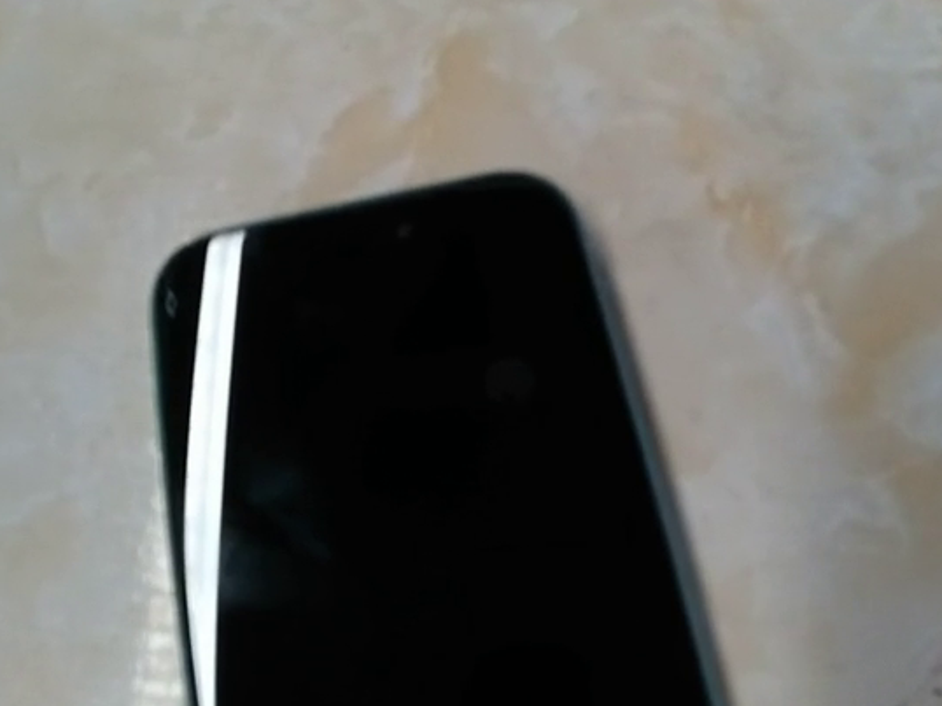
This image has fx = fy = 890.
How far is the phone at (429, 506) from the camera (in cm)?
13.4
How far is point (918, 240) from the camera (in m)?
0.150
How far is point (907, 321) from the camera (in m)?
0.144
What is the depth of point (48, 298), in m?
0.150
